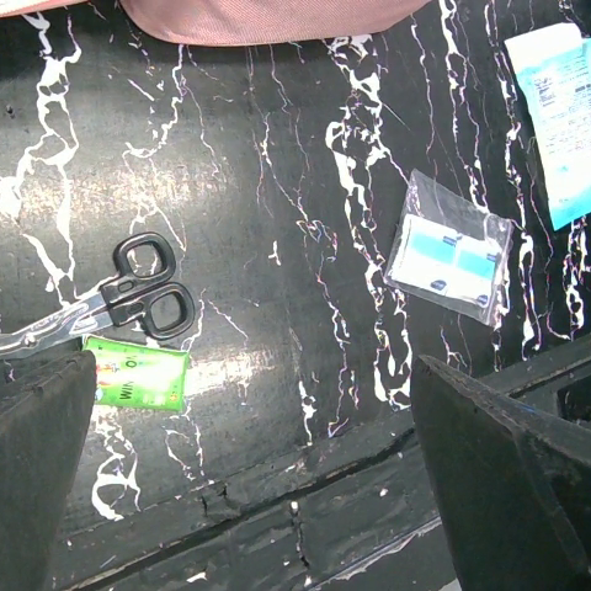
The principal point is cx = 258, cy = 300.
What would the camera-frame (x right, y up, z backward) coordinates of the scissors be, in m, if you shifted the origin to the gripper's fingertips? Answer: -0.076, 0.017, -0.147
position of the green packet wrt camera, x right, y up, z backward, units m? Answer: -0.063, -0.037, -0.284
